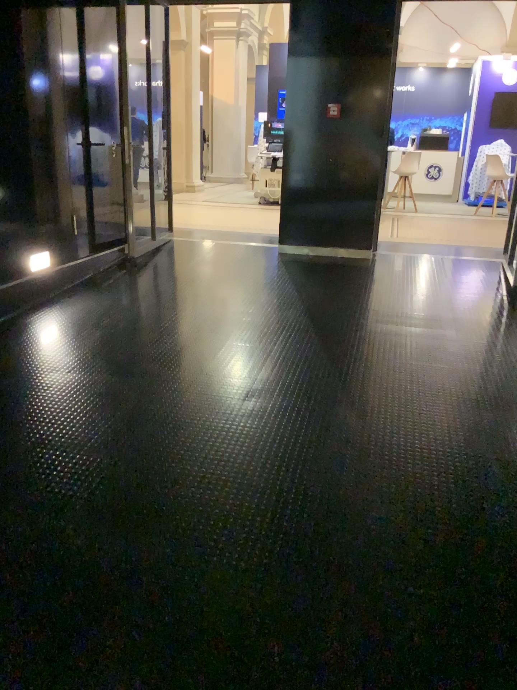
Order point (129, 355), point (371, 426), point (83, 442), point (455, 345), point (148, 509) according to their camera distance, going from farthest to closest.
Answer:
point (455, 345) > point (129, 355) > point (371, 426) > point (83, 442) > point (148, 509)

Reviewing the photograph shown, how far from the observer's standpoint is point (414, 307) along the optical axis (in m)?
4.52

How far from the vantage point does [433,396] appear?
3.17m

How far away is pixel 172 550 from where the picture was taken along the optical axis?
2.06 meters

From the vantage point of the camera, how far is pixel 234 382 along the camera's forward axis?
10.8ft

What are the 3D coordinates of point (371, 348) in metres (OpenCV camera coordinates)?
(0.75, 0.07, 3.77)

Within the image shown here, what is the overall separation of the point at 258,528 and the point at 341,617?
49cm

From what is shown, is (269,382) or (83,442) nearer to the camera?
(83,442)

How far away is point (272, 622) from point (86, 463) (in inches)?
45.2

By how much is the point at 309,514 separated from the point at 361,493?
265mm

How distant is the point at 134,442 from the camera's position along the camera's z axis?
2703 mm

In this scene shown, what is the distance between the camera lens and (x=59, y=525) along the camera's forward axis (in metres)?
2.14

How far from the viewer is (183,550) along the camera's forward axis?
2.05 metres

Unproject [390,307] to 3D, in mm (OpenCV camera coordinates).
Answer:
(1045, -237, 4512)

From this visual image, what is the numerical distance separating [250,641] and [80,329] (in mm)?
2776

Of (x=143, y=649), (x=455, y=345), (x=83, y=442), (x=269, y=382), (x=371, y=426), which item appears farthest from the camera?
(x=455, y=345)

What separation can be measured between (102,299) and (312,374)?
2.03 m

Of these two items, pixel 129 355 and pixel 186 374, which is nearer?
pixel 186 374

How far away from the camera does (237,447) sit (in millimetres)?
2686

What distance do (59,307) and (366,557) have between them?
320 centimetres

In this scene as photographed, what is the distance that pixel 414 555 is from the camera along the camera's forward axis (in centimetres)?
206

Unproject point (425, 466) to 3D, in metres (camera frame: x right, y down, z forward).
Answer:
(0.75, 0.58, 2.57)

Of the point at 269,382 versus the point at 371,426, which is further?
the point at 269,382
